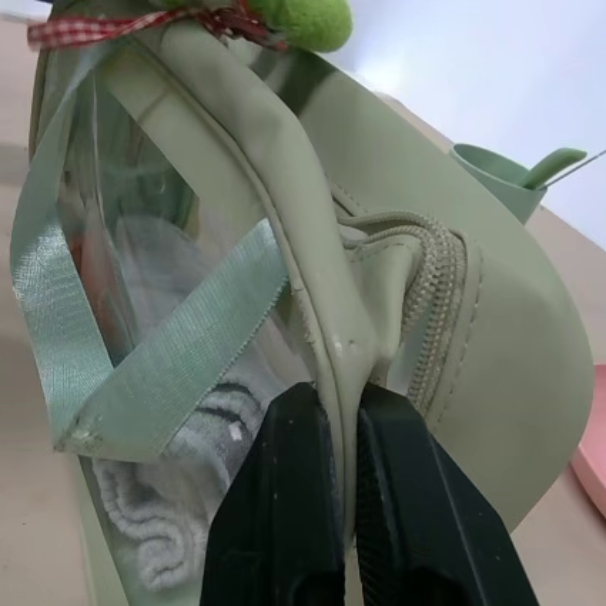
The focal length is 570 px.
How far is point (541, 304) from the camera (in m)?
0.110
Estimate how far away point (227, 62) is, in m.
0.132
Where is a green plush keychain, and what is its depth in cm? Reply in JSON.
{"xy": [311, 24], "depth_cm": 15.0}
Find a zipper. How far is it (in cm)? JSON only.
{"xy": [435, 291], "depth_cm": 10.4}
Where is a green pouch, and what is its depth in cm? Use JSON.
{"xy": [360, 257], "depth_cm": 11.0}
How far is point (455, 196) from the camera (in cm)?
12.7
